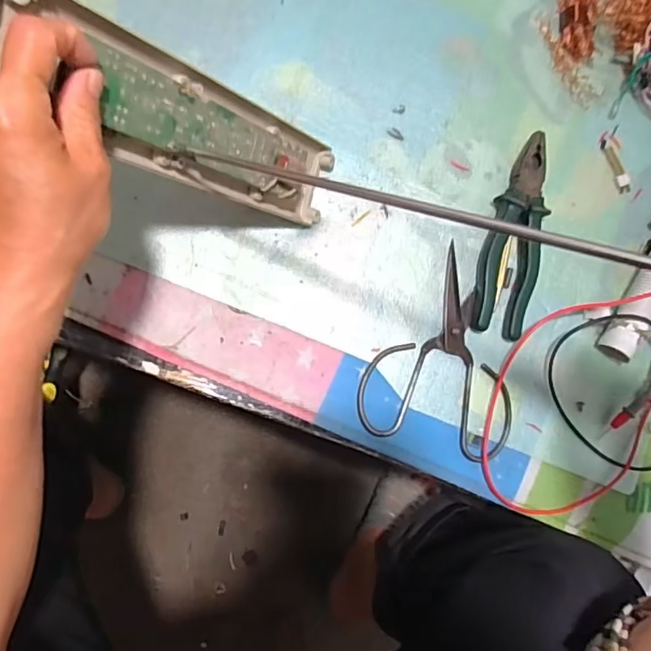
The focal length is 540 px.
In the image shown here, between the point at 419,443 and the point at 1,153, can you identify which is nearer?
the point at 1,153

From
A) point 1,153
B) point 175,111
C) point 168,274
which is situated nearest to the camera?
point 1,153

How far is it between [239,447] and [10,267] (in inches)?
21.21

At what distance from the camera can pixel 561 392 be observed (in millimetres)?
510

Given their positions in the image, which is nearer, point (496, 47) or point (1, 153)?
point (1, 153)

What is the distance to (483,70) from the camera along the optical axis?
527 mm

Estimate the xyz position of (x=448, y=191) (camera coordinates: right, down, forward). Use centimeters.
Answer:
(11.9, -12.9, 51.4)

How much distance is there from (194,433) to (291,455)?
0.139m

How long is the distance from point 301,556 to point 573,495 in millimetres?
411

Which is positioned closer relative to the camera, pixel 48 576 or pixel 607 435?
pixel 48 576

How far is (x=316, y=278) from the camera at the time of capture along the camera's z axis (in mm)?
494

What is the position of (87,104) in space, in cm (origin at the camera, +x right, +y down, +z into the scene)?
(-12.4, -11.6, 28.6)

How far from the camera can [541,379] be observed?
507mm

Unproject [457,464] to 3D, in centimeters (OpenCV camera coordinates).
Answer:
(12.2, 12.9, 49.8)

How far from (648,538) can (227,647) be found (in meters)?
0.549

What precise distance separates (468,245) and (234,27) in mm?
302

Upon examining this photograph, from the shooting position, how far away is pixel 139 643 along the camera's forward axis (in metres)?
0.726

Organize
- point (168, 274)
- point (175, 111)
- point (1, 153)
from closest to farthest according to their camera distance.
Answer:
point (1, 153) < point (175, 111) < point (168, 274)

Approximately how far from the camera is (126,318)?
0.482 m

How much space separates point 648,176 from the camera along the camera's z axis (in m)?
0.538

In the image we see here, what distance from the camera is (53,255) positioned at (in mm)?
271

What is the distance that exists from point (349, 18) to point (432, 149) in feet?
0.492

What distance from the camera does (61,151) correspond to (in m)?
0.269
